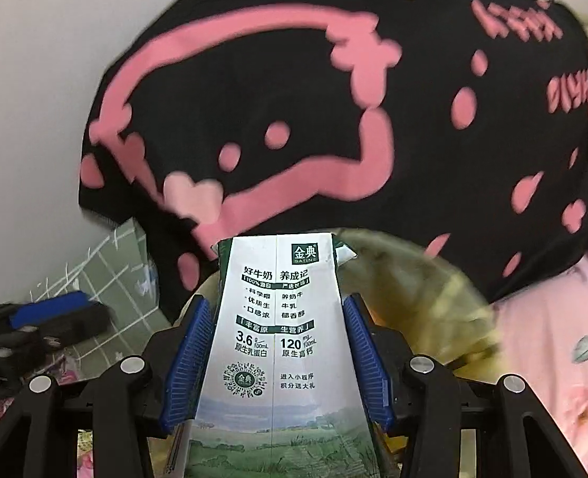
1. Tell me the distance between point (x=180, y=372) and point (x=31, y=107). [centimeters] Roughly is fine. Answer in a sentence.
The distance is about 36 cm.
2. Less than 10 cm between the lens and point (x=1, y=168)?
No.
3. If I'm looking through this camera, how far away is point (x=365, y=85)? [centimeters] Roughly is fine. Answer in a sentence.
It's roughly 26 cm from the lens.
